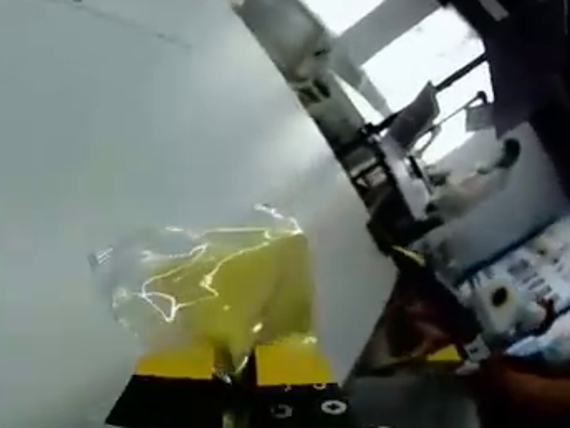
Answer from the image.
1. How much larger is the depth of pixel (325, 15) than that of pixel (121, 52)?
375.8 cm
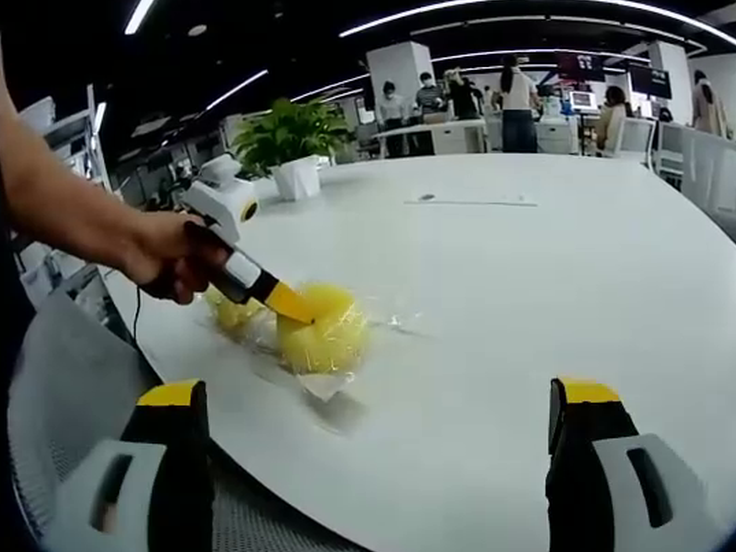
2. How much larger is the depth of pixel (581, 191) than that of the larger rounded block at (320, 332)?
27.6 cm
